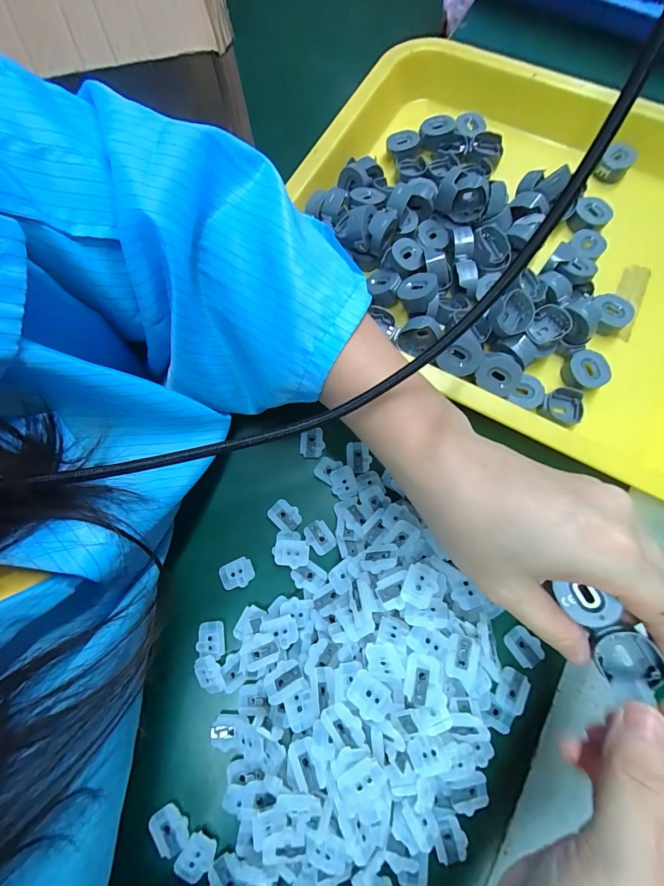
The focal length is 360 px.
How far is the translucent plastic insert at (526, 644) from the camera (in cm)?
21.8
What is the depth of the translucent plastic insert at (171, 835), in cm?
19.9
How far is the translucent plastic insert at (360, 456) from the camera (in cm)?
25.1
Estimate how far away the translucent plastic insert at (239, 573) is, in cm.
23.5
